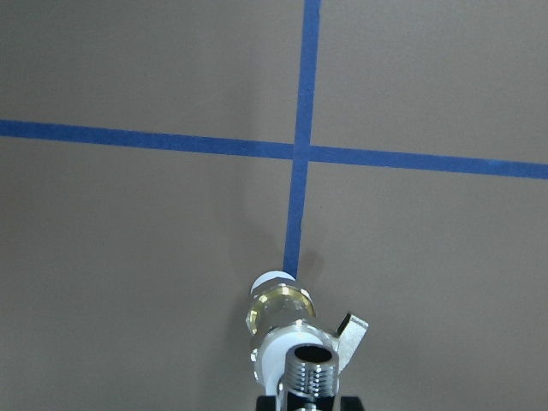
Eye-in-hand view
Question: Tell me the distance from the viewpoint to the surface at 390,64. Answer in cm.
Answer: around 24 centimeters

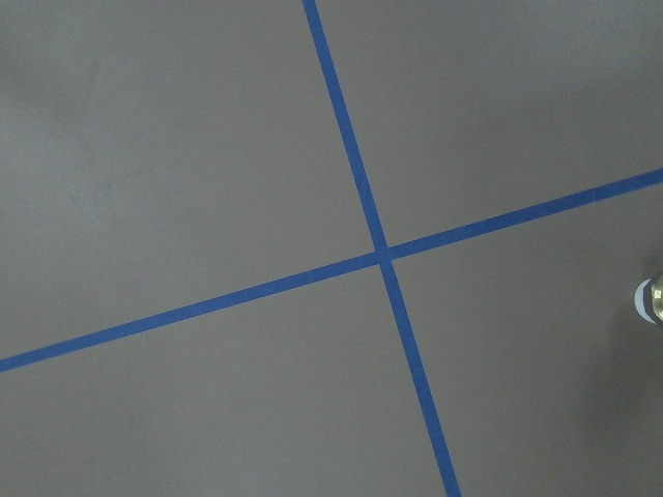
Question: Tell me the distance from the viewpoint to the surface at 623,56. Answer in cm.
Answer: around 37 centimeters

